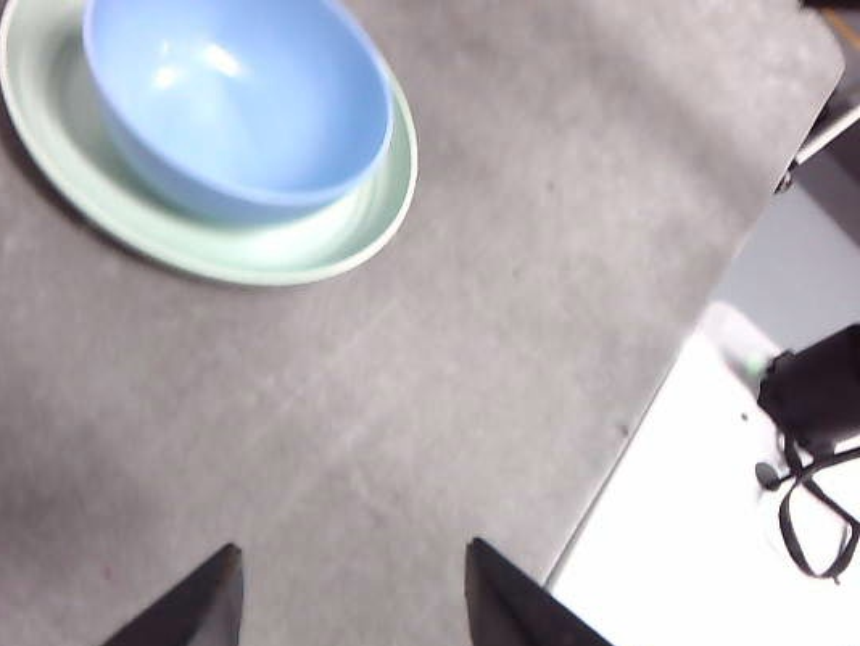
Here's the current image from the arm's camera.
**Question:** Distance and direction, both horizontal and vertical, from the gripper's aim to the bowl at (240, 97) in millimetres? Answer in a sentence.
**Answer:** In the wrist camera view, aligning the jaws with the bowl at (240, 97) takes a move of 61 mm left and 79 mm up.

**Question:** Question for the scene: gripper goes 100 mm ahead in its facing direction — is the bowl at (240, 97) still beyond it?
**Answer:** yes

